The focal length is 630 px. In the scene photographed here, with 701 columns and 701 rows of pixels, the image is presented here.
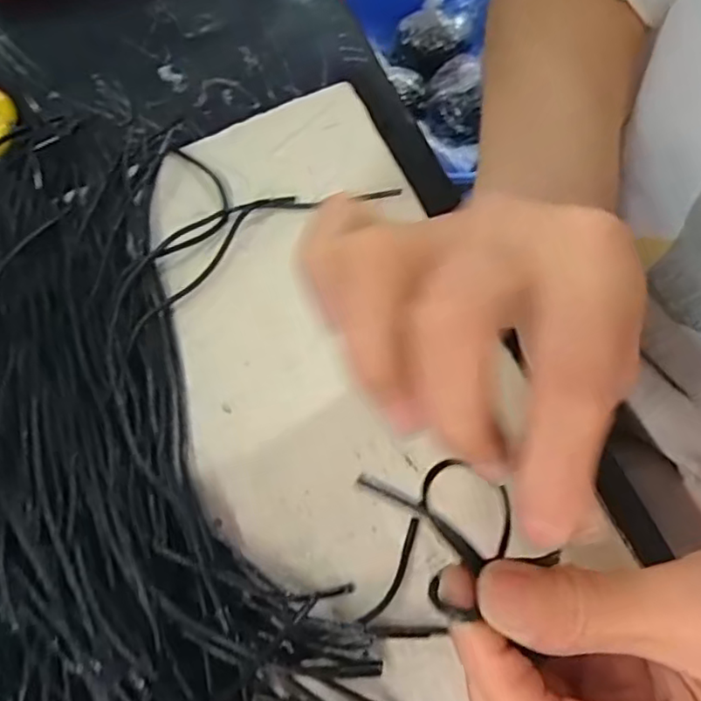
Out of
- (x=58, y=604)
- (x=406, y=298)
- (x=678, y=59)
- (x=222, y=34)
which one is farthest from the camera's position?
(x=222, y=34)

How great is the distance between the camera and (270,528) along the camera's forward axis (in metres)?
0.244

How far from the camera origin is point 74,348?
0.258 m

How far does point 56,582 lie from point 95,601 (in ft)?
0.049

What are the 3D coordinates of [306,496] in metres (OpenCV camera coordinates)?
(-0.017, 0.057, 0.248)

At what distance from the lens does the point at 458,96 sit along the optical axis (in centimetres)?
110.4

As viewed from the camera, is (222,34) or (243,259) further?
(222,34)

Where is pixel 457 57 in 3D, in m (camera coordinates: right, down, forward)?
(0.213, -0.577, 1.212)

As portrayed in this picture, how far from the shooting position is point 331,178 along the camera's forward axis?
0.298 meters

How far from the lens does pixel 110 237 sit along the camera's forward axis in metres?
0.286

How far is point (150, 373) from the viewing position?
26.0cm

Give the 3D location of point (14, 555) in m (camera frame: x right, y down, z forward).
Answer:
(-0.114, 0.070, 0.221)

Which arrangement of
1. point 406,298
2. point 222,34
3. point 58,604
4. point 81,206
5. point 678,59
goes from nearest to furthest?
point 406,298 < point 58,604 < point 678,59 < point 81,206 < point 222,34

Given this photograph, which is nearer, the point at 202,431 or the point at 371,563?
the point at 371,563

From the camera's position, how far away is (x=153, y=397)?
257 millimetres

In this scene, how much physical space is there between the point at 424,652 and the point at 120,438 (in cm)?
13.9

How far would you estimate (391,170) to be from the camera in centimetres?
29.3

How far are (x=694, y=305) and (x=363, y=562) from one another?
0.185 metres

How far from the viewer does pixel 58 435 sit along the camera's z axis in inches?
9.57

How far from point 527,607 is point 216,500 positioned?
0.138 m

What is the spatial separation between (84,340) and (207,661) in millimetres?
132

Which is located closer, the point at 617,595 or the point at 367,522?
the point at 617,595

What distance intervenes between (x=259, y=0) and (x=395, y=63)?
2.977 ft
